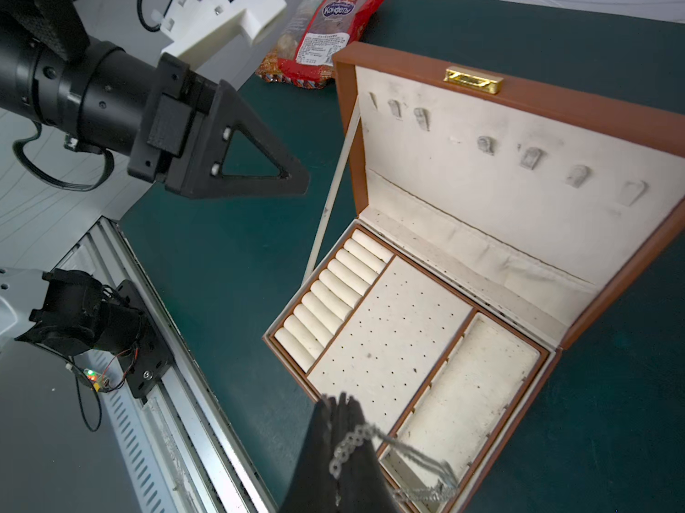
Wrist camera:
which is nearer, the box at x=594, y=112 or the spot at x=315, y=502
spot at x=315, y=502
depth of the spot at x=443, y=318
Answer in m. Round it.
0.30
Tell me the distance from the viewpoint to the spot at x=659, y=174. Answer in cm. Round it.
18
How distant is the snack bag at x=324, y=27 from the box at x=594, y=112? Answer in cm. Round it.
56
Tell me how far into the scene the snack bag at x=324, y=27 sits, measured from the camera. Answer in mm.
576
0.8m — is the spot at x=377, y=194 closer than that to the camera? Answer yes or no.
Yes
